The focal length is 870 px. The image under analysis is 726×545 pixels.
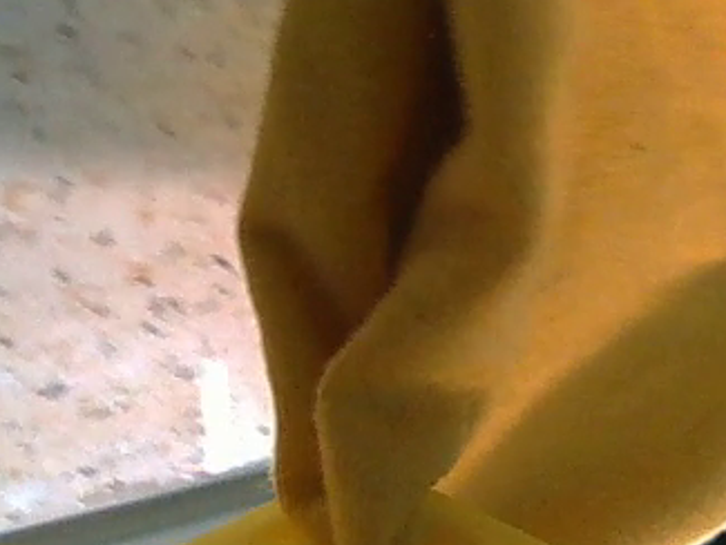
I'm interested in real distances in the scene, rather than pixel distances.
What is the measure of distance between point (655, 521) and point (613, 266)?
0.156 feet

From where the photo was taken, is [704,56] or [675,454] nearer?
[704,56]

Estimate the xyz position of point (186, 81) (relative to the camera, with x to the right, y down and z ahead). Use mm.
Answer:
(-22, -24, 107)

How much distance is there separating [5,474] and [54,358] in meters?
0.028

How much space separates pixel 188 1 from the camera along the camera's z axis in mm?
99

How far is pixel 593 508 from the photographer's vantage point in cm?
15.9

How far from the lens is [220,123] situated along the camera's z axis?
0.378ft

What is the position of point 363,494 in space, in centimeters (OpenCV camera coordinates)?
(0.0, 2.1, 8.5)

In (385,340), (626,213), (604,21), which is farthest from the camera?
(626,213)

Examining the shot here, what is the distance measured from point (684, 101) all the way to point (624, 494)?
0.072 meters

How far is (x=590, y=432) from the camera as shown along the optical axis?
0.165 m

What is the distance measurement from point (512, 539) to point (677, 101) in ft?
0.300

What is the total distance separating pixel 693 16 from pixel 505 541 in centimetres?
9.3

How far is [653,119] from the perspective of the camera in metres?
0.142

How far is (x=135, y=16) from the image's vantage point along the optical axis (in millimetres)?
96

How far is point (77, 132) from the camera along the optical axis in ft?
0.338

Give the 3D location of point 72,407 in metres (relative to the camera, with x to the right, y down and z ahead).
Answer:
(-0.047, 0.022, 0.142)

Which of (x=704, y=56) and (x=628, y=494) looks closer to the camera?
(x=704, y=56)

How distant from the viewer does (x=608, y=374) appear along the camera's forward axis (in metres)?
0.169

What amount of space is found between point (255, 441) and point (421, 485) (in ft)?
0.332

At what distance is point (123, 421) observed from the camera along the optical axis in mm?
153

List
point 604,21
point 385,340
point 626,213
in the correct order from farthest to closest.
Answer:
point 626,213, point 604,21, point 385,340
